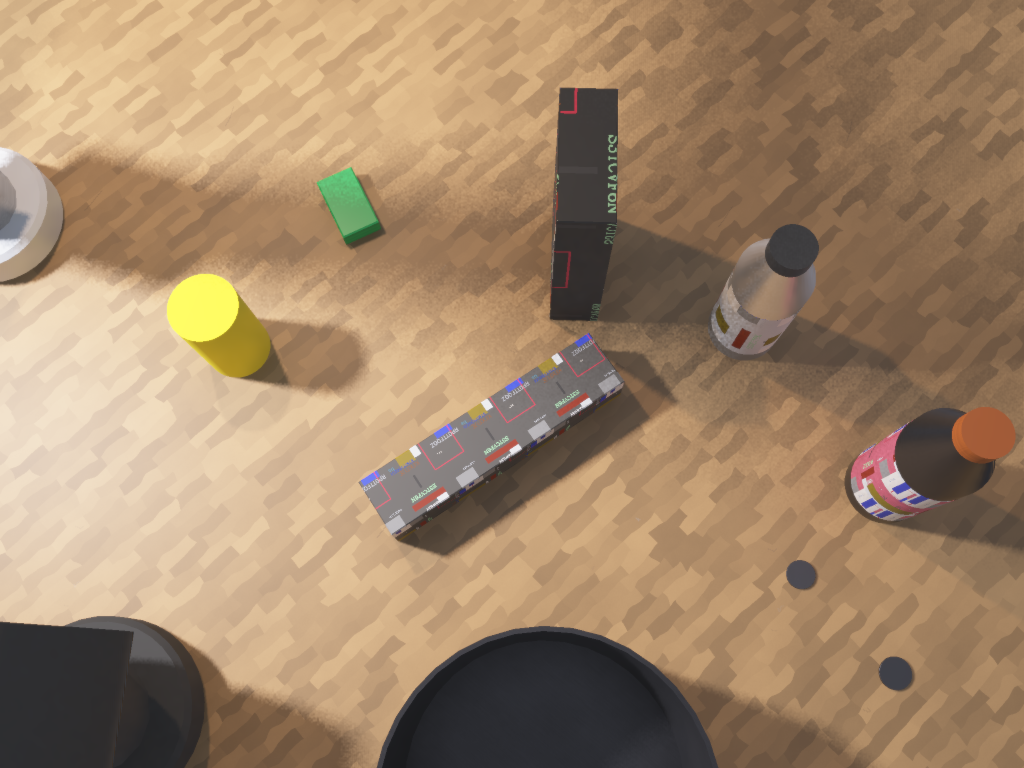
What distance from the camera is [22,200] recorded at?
76.2 cm

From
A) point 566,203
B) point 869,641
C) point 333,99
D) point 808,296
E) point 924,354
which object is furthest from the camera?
point 333,99

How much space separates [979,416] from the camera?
566 millimetres

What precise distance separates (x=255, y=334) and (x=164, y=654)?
0.227m

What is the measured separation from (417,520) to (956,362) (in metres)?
0.418

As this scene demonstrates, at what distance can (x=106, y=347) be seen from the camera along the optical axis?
2.515ft

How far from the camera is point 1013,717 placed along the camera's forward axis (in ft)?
2.251

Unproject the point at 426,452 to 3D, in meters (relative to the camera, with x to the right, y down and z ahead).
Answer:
(-0.060, 0.048, 0.701)

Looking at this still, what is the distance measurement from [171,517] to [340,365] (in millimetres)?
164

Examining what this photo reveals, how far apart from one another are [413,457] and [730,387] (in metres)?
0.242

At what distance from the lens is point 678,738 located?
0.667 metres

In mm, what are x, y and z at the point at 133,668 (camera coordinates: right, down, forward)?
(-252, 189, 669)

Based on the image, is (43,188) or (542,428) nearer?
(542,428)

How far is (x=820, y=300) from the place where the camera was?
769 millimetres

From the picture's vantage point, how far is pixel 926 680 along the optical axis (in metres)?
0.693

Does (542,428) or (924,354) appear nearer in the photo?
(542,428)

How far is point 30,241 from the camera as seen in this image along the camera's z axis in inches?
29.82
